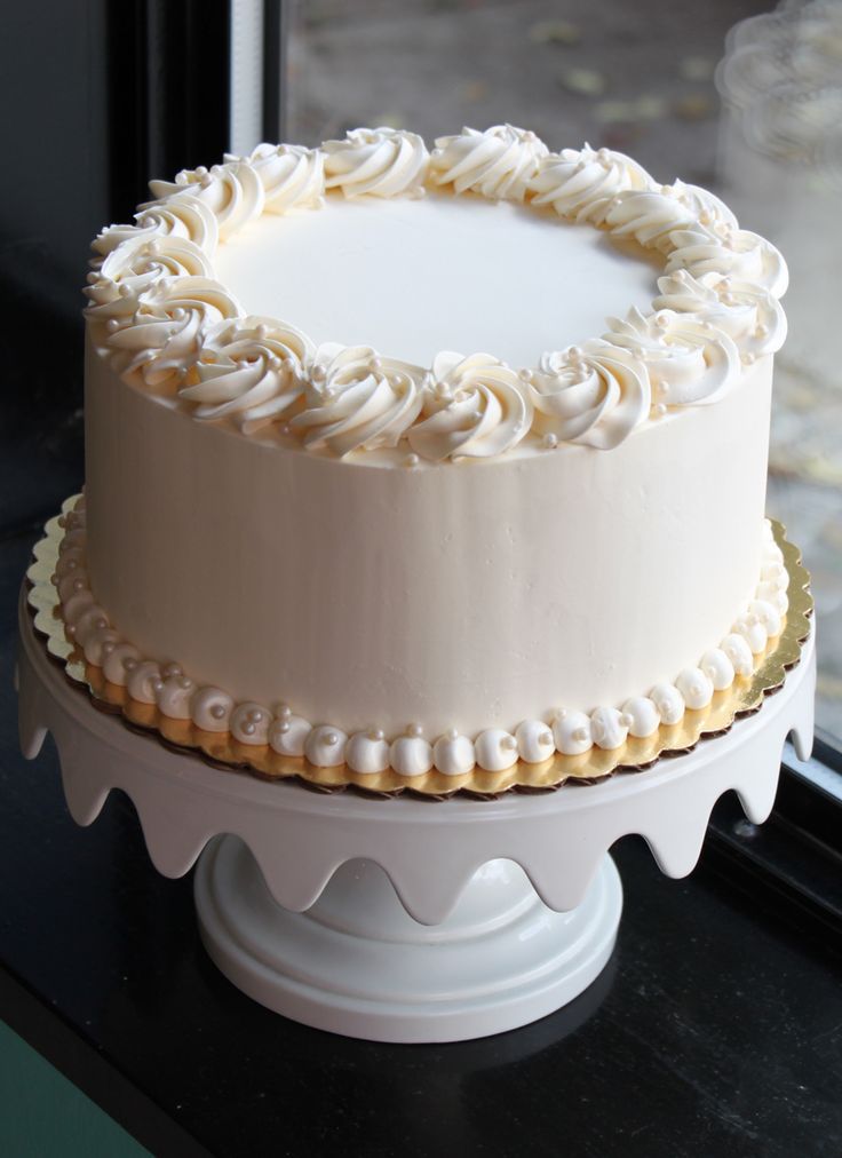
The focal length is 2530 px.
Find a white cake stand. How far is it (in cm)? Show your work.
Pixel: (443, 865)
Edge pixels: (72, 813), (761, 818)
Size in pixels = sqrt((761 - 72)^2 + (818 - 813)^2) = 689 px
Actual size ≈ 23.5 cm
Depth = focal length * actual size / size in pixels = 2530 * 23.5 / 689 = 86.3 cm
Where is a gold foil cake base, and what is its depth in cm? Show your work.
Pixel: (433, 780)
Edge pixels: (68, 676), (751, 711)
Size in pixels = sqrt((751 - 68)^2 + (711 - 676)^2) = 684 px
Actual size ≈ 22.4 cm
Depth = focal length * actual size / size in pixels = 2530 * 22.4 / 684 = 82.9 cm
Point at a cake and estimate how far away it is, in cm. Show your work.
Pixel: (427, 455)
Edge pixels: (90, 478), (768, 426)
Size in pixels = sqrt((768 - 90)^2 + (478 - 426)^2) = 680 px
Actual size ≈ 22.0 cm
Depth = focal length * actual size / size in pixels = 2530 * 22.0 / 680 = 81.9 cm
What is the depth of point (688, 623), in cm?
83.6
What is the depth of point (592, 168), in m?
0.94
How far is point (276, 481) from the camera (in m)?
0.79
